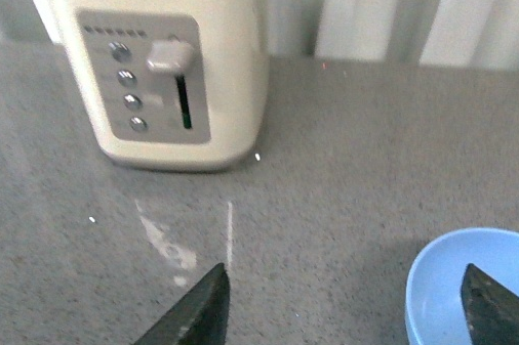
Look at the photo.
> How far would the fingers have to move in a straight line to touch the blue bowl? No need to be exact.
4 cm
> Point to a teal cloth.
The camera can't see the teal cloth from here.
